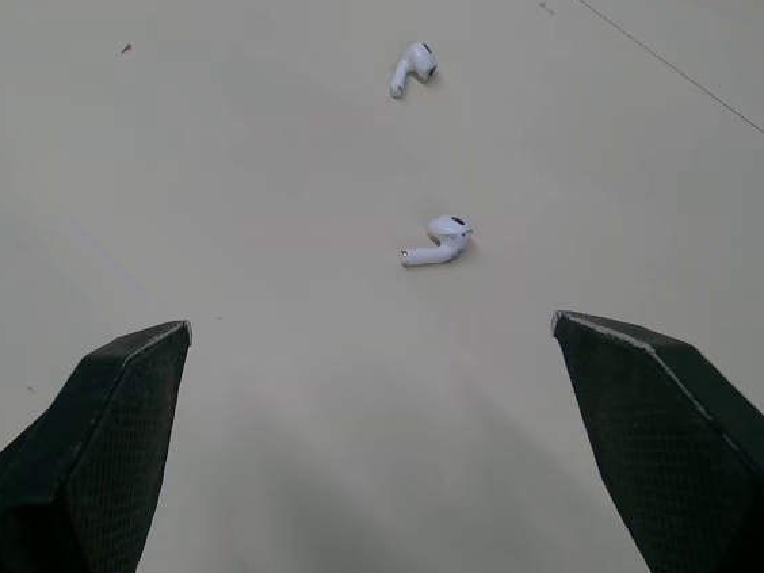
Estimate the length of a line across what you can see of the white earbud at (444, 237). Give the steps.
Physical size: about 2.4 cm
Edges: (419, 265), (461, 221)
Apparent size = sqrt((461 - 419)^2 + (265 - 221)^2) = 61 px
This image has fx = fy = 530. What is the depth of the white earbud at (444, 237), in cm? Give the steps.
Distance = focal length * physical size / apparent size = 530 * 2.4 / 61 = 20.9 cm
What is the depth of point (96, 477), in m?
0.06
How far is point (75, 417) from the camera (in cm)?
6.4
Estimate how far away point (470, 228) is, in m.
0.21
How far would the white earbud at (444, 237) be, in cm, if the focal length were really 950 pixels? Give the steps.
Distance = focal length * physical size / apparent size = 950 * 2.4 / 61 = 37.4 cm
